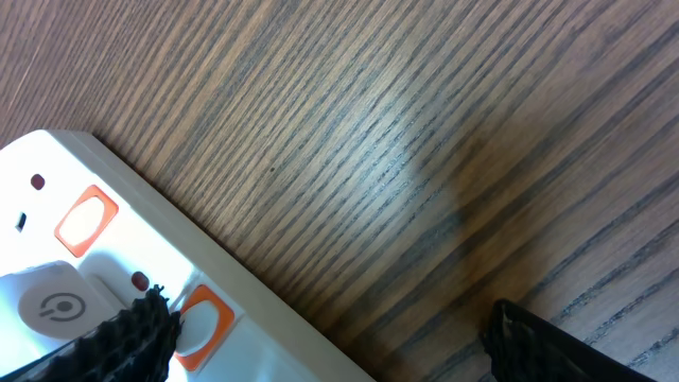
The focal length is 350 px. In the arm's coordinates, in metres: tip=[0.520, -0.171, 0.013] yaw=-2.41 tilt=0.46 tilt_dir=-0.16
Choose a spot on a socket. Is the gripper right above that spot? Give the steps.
Socket: pixel (255, 356)
Going straight down, the gripper lands at: (352, 293)
Error right in the picture ≈ -0.023 m
Error up in the picture ≈ -0.014 m
Picture right, in the arm's axes = (cos(yaw), sin(yaw)) = (cos(-2.41), sin(-2.41)) = (-0.744, -0.668)
Picture up, in the arm's axes = (-sin(yaw), cos(yaw)) = (0.668, -0.744)
Move = error right × picture right + error up × picture up = -0.023 × (-0.744, -0.668) + (-0.014) × (0.668, -0.744) = (0.008, 0.026) m
Target = tip + move = (0.520, -0.171) + (0.008, 0.026) = (0.528, -0.145) m
Length of the move = √(0.008² + 0.026²) = 0.027 m
Lined up (within 0.02 m)? 0.027 ≥ 0.02, so no
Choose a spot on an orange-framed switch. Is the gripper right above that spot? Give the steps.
Orange-framed switch: pixel (204, 320)
Going straight down, the gripper lands at: (352, 293)
Error right in the picture ≈ -0.041 m
Error up in the picture ≈ -0.006 m
Picture right, in the arm's axes = (cos(yaw), sin(yaw)) = (cos(-2.41), sin(-2.41)) = (-0.744, -0.668)
Picture up, in the arm's axes = (-sin(yaw), cos(yaw)) = (0.668, -0.744)
Move = error right × picture right + error up × picture up = -0.041 × (-0.744, -0.668) + (-0.006) × (0.668, -0.744) = (0.026, 0.032) m
Target = tip + move = (0.520, -0.171) + (0.026, 0.032) = (0.546, -0.139) m
Length of the move = √(0.026² + 0.032²) = 0.041 m
Lined up (within 0.02 m)? 0.041 ≥ 0.02, so no
